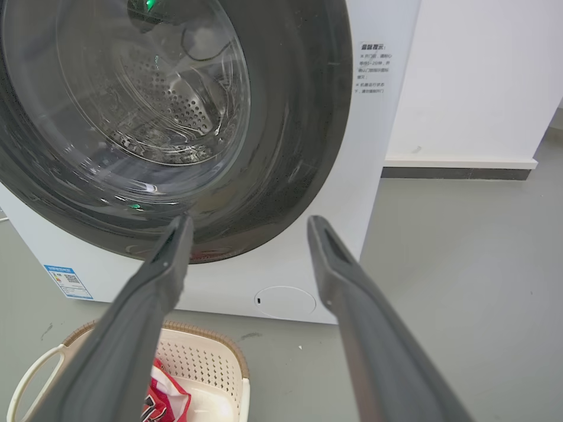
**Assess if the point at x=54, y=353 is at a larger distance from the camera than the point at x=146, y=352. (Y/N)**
Y

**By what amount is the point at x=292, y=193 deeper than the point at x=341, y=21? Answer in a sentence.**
The difference in camera distance, the point at x=292, y=193 minus the point at x=341, y=21, is 10.8 cm.

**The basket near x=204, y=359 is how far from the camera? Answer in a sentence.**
Relative to the camera, the basket near x=204, y=359 sits at a depth of 48.0 cm.

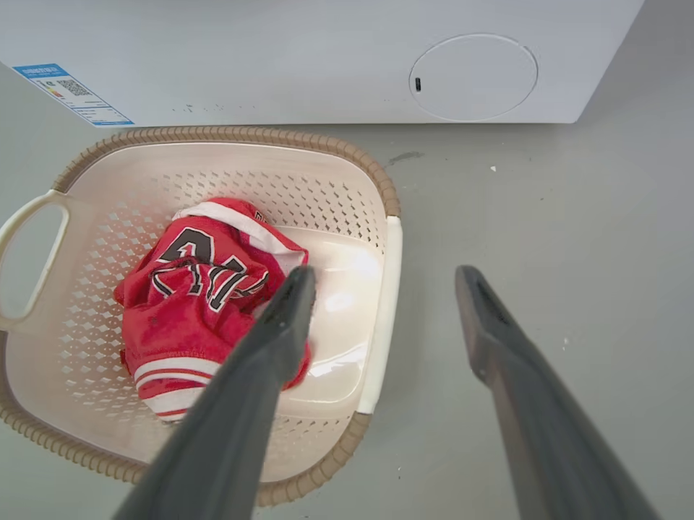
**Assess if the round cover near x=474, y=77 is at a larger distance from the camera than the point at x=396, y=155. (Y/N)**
N

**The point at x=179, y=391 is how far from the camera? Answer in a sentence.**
Relative to the camera, the point at x=179, y=391 sits at a depth of 30.3 cm.

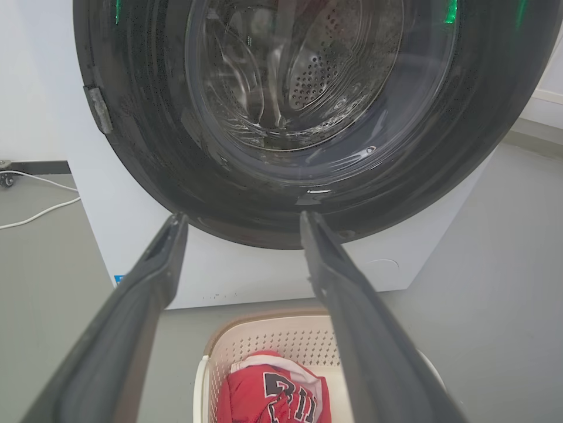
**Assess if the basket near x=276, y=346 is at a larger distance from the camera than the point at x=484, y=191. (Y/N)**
N

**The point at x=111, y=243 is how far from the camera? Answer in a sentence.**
Relative to the camera, the point at x=111, y=243 sits at a depth of 43.2 cm.

